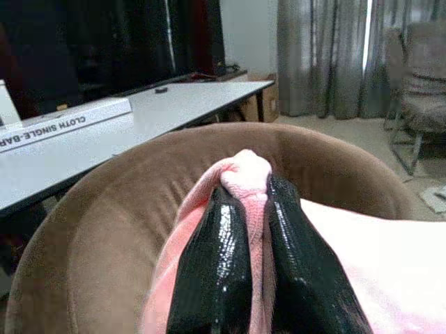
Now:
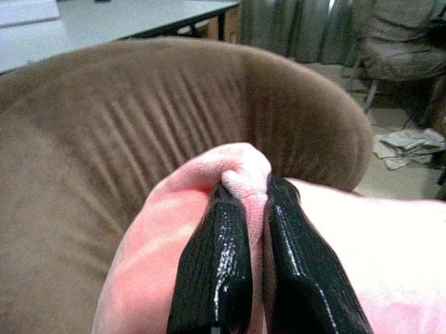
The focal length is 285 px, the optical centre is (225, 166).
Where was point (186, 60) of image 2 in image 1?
[230, 142]
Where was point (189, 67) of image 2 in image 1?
[232, 147]
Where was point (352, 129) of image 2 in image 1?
[385, 191]
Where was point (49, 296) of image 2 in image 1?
out of view
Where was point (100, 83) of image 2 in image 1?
[164, 168]
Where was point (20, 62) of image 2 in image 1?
[108, 156]
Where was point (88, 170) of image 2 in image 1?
[154, 237]
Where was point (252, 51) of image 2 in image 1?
[286, 127]
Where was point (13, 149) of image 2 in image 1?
[105, 225]
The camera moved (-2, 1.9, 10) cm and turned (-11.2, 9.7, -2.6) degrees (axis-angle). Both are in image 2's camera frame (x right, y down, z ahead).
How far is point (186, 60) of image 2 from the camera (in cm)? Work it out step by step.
Match in image 1: (230, 142)
Lens distortion: small
With the camera's turn undone = (230, 142) rotated by (11.2, -9.7, 2.6) degrees = (183, 83)
Shift in y = 83 - 60 = 23 px
Pixels from centre = 83 - 166 = -83 px
Depth = (focal length * move down - pixels from centre * move ahead) / shift = (285 * 1.9 - (-83) * 10) / 23 = (541.5 - (-830)) / 23 = 1371.5 / 23 = 59.6 cm
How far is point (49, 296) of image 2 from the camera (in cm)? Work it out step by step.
Match in image 1: out of view, so can't triangulate
Depth ≈ 32.2 cm
